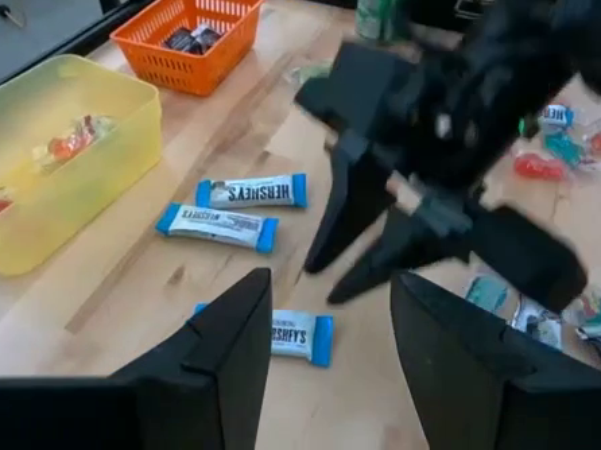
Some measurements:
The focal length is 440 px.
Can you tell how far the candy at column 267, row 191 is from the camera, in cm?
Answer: 36.5 cm.
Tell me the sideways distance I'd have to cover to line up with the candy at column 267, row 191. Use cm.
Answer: Left: 3.3 cm.
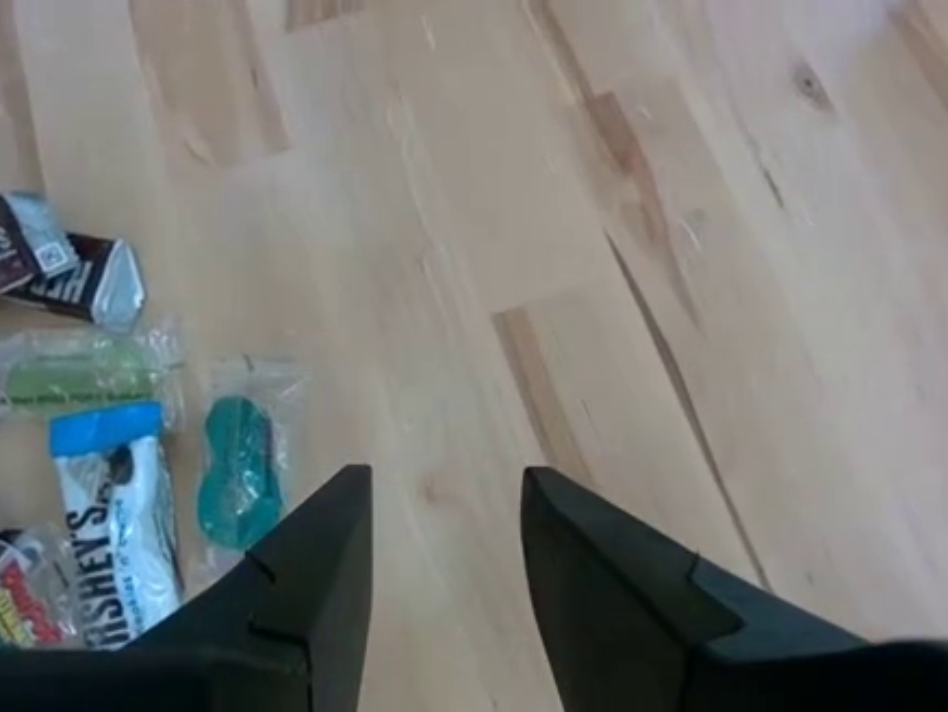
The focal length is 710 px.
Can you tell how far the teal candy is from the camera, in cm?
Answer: 19.9 cm.
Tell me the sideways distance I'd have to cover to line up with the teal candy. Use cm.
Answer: Left: 5.5 cm.
